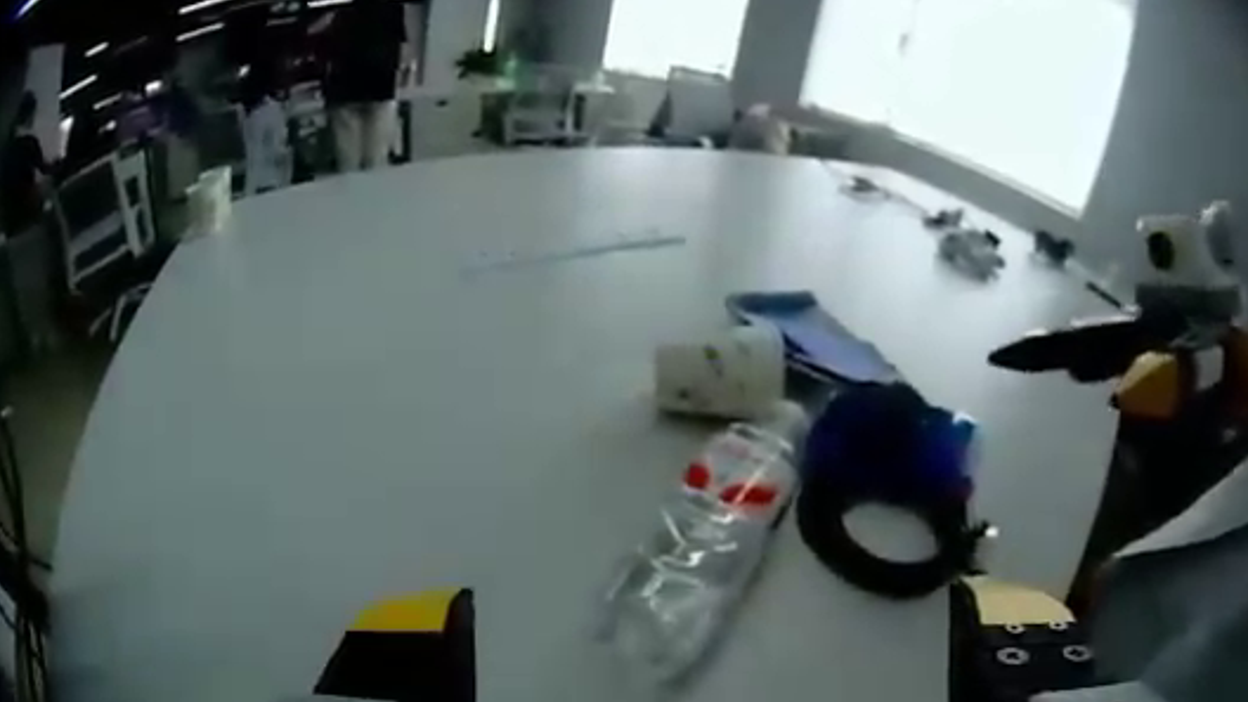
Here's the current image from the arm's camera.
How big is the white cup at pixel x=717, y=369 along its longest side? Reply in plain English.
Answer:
About 8.2 centimeters.
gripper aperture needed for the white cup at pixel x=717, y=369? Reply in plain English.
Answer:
That'd be about 5.8 centimeters.
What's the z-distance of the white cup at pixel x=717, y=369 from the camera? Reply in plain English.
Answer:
I'd estimate 31.7 centimeters.
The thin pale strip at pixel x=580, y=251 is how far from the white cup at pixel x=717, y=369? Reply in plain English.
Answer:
About 32.0 centimeters apart.
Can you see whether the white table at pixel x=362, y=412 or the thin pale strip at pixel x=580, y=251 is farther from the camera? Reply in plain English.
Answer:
That's the thin pale strip.
